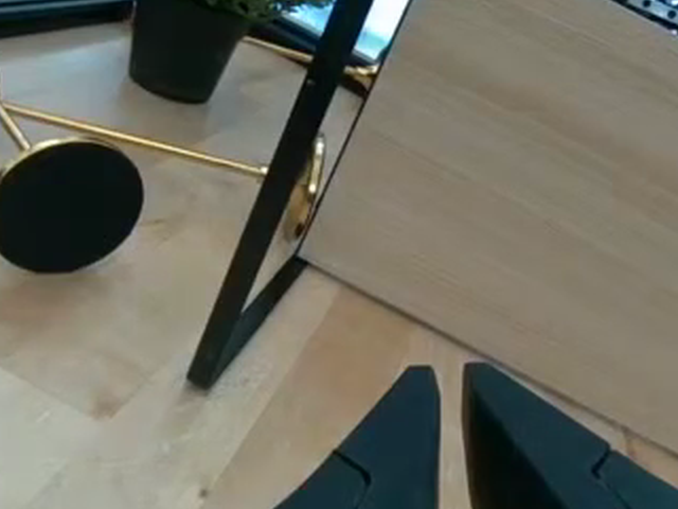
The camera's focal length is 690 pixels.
- camera depth of the point at (x=554, y=191): 13.9 inches
- distant one of the point at (x=518, y=317), the point at (x=215, y=469): the point at (x=518, y=317)
- the point at (x=106, y=217) distance from viewpoint: 12.6 inches
